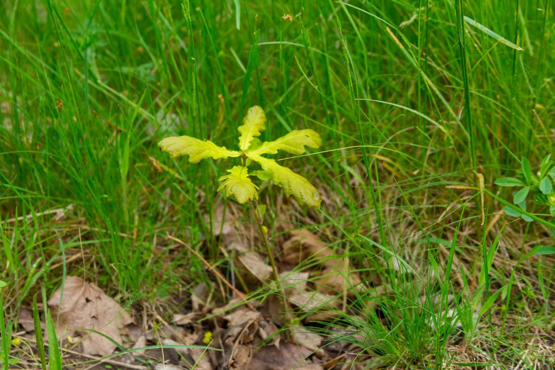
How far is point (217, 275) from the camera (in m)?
1.276
